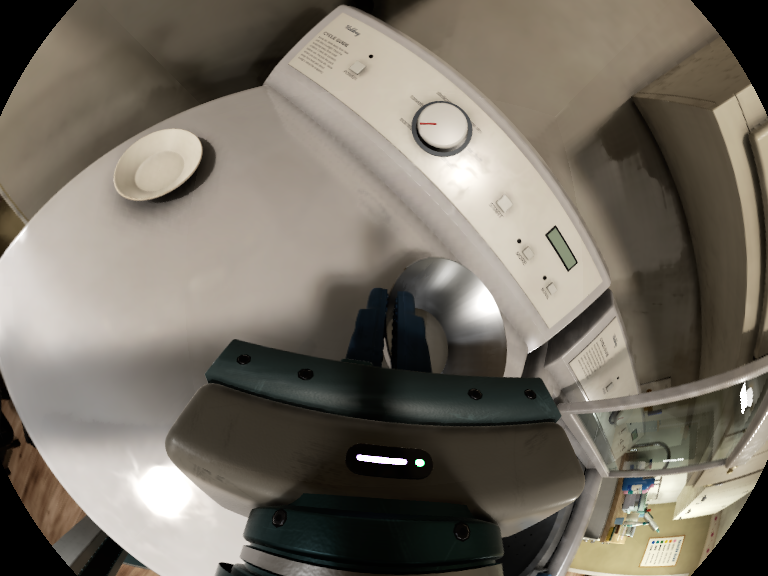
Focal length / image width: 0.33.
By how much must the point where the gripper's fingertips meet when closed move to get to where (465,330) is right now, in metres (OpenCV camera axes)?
(0.070, 0.029, 0.058)

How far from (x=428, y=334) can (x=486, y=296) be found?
0.202ft

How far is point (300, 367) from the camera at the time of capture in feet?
0.230

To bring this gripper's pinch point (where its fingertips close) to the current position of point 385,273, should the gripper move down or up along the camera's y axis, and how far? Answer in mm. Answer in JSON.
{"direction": "up", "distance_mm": 26}

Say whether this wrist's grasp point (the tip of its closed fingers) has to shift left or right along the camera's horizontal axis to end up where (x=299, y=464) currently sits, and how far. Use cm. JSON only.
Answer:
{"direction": "left", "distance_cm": 2.2}

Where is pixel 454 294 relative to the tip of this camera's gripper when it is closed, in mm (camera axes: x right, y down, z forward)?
(58, -4, 54)

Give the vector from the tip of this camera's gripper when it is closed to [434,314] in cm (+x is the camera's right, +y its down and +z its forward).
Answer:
(4.3, 1.5, 6.7)

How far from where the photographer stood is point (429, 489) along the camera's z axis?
0.132 feet

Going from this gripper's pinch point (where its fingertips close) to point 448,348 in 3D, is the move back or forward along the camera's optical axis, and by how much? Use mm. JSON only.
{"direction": "forward", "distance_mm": 63}

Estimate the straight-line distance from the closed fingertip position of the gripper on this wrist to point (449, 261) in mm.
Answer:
66

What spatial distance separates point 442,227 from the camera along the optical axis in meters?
0.349

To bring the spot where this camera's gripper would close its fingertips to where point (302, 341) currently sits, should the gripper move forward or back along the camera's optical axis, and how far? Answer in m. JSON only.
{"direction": "forward", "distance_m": 0.054}

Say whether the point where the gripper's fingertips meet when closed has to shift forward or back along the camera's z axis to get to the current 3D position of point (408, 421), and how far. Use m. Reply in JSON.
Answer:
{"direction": "back", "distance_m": 0.105}

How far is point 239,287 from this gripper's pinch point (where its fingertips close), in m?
0.141

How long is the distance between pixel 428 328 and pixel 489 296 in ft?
0.202

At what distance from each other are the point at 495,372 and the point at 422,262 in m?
0.109

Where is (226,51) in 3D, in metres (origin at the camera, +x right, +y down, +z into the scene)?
(-0.301, -0.452, 0.263)

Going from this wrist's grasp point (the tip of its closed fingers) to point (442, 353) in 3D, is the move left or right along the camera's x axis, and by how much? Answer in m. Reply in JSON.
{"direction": "right", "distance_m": 0.049}

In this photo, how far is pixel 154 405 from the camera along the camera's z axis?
131 millimetres

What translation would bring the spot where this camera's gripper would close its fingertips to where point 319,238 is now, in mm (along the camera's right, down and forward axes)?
(-73, -63, 98)
